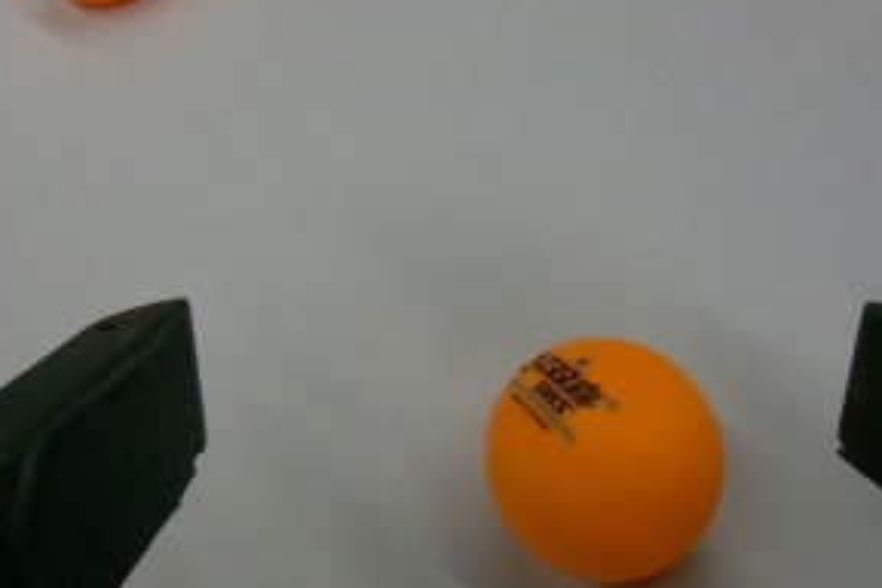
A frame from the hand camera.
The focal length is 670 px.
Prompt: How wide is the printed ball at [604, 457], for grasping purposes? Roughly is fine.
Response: ~4 cm

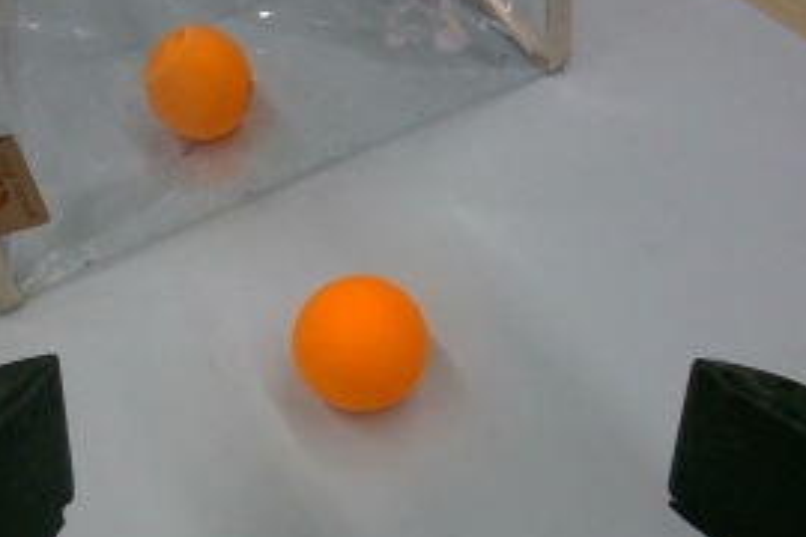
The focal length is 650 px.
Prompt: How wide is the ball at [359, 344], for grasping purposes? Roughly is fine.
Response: ~4 cm

